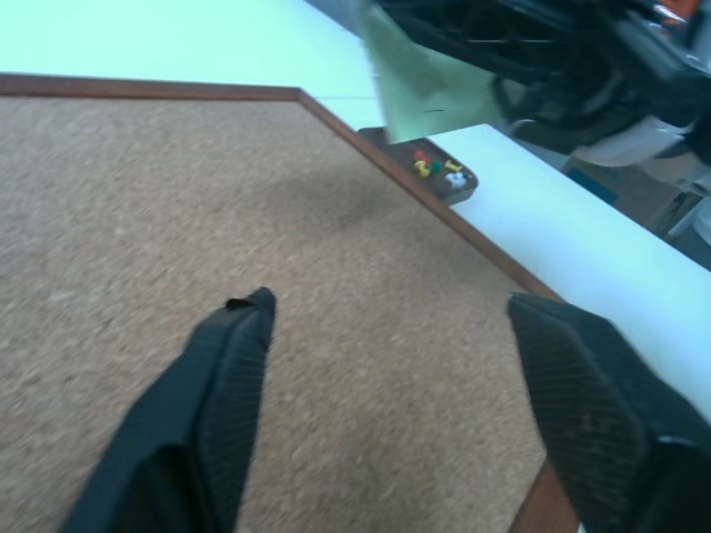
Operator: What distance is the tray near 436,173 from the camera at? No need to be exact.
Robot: ~32 cm.
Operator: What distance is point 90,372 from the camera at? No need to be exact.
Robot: ~12 cm.
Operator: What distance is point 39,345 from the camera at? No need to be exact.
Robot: ~11 cm.
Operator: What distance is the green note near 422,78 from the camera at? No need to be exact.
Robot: ~19 cm.
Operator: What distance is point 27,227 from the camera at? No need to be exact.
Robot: ~14 cm.
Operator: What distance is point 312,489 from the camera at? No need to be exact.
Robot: ~12 cm.
